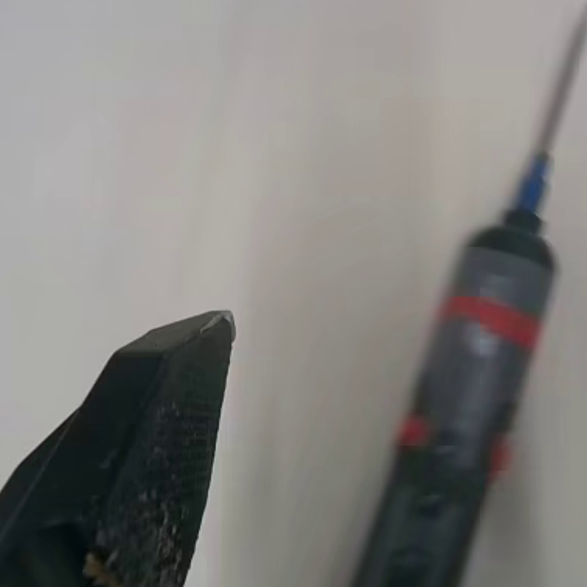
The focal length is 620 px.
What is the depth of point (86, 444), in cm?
6.3
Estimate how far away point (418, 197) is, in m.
0.23
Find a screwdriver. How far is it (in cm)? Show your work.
Pixel: (451, 454)
Endpoints: (439, 317), (533, 348)
Size in the image = sqrt((533 - 439)^2 + (348 - 317)^2) = 99 px
Actual size: about 3.0 cm
Distance from the camera = focal length * actual size / size in the image = 620 * 3.0 / 99 = 18.8 cm
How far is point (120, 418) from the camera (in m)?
0.07
